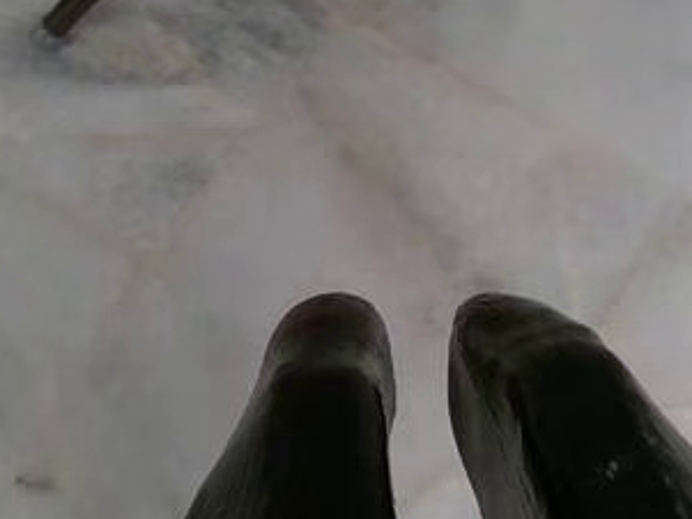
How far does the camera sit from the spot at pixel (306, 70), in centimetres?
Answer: 72.9 centimetres
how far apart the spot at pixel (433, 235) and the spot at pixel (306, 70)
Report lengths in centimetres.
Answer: 16.6 centimetres
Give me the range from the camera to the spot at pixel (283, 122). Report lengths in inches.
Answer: 28.4 inches
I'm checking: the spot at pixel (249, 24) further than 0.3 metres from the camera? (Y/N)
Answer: Y
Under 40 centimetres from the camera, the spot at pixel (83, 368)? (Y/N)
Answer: N
